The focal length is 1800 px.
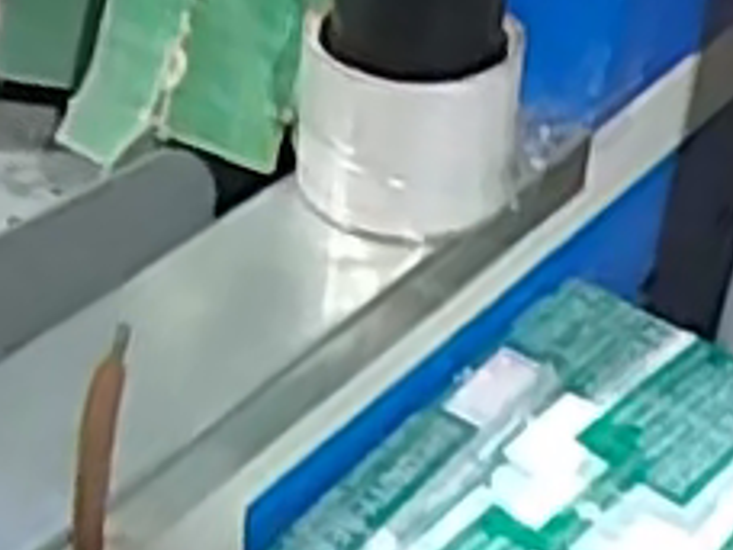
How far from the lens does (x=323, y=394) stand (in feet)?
2.286

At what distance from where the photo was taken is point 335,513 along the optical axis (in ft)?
2.297

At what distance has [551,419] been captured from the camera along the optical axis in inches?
29.13

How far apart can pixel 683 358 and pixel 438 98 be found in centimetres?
18.5

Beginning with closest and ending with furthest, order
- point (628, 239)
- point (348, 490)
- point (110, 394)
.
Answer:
point (110, 394) < point (348, 490) < point (628, 239)

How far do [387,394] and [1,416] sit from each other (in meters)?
0.165

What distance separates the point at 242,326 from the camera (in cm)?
68.4

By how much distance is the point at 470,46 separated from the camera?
70.5cm

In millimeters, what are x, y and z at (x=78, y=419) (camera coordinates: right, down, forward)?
(-95, 48, 607)

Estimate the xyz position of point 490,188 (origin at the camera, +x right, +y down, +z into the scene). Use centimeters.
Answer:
(5.0, -3.5, 73.1)

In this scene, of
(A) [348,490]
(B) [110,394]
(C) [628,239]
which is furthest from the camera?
(C) [628,239]

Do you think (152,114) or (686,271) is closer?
(152,114)

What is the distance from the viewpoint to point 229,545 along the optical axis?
670 mm

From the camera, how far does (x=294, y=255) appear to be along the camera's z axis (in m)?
0.703

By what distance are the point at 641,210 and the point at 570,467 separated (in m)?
0.181

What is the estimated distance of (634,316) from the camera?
2.641ft

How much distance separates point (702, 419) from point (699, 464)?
0.097ft

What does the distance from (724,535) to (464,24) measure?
222 mm

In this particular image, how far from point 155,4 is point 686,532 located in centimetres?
29.7

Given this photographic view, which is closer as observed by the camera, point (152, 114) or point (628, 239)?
point (152, 114)

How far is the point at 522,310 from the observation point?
0.796 metres

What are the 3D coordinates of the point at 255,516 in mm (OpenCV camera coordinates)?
(-41, 90, 684)
